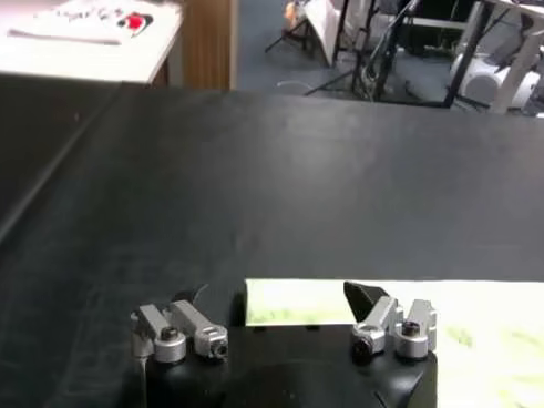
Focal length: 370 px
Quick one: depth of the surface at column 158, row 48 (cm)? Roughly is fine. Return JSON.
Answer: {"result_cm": 67}
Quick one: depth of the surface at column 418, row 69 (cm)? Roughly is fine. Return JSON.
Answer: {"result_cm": 318}
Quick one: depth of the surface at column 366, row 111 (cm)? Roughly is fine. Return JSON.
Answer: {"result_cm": 52}
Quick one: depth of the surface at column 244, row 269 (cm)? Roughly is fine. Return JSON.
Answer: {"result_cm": 28}
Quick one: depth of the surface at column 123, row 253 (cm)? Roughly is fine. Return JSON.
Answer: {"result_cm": 28}
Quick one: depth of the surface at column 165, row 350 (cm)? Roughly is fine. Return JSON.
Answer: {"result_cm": 15}
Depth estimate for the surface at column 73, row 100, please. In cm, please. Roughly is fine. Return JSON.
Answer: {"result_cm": 46}
